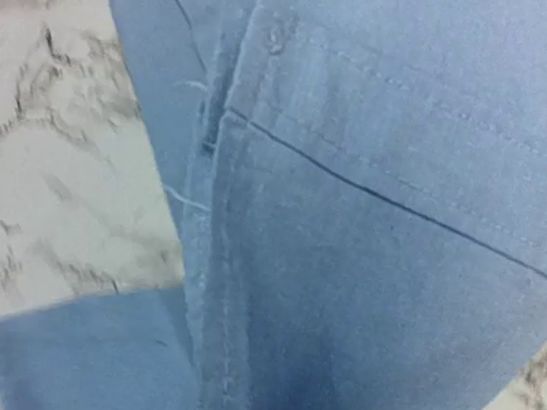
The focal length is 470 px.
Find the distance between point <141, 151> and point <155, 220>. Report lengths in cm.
I'd say 2.8 cm.
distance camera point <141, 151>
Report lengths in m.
That's 0.175 m.
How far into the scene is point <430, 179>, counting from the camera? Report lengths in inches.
About 5.6 in.
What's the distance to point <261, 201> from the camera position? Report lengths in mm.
I'd estimate 151 mm.
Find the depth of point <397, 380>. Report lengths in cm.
Approximately 13.5 cm.
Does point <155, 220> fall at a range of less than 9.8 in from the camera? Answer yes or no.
yes
